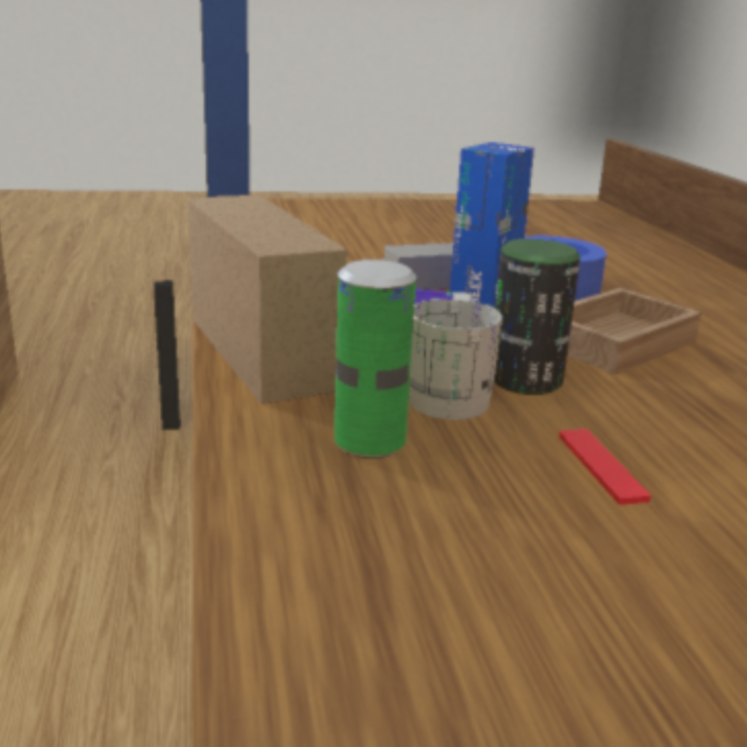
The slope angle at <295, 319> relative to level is 90°.
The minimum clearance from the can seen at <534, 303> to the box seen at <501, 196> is 13.1 centimetres.
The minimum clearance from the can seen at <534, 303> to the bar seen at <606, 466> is 7.1 centimetres.
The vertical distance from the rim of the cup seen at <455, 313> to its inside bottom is 7.5 centimetres.
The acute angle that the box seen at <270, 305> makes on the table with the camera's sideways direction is 64°.
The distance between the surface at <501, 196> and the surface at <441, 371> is 27.2 centimetres.
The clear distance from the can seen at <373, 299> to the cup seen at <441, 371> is 3.9 centimetres.
